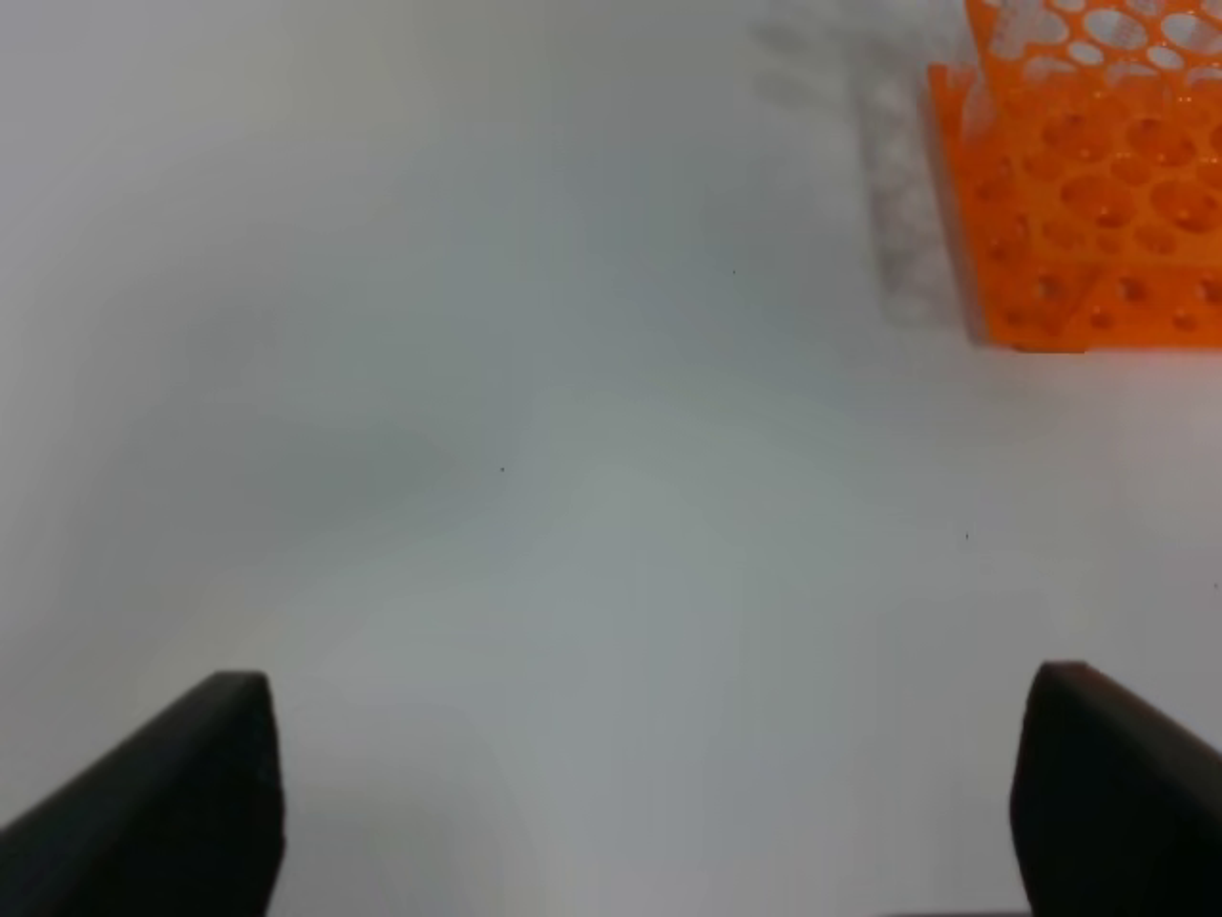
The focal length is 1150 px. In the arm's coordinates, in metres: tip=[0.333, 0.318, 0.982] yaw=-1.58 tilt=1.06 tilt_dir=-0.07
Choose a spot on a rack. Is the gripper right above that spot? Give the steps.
Rack: pixel (1089, 191)
Going straight down, the gripper lands: below the picture
Error right in the picture ~ 0.194 m
Error up in the picture ~ 0.302 m
Picture right, in the arm's axes = (cos(yaw), sin(yaw)) = (cos(-1.58), sin(-1.58)) = (-0.009, -1.000)
Picture up, in the arm's axes = (-sin(yaw), cos(yaw)) = (1.000, -0.009)
Move = error right * picture right + error up * picture up = 0.194 * (-0.009, -1.000) + 0.302 * (1.000, -0.009) = (0.300, -0.197) m
Goal = tip + move = (0.333, 0.318) + (0.300, -0.197) = (0.633, 0.121) m
Distance to move = sqrt(0.300**2 + (-0.197)**2) = 0.359 m
Lined up (within 0.02 m)? 0.359 >= 0.02, so no
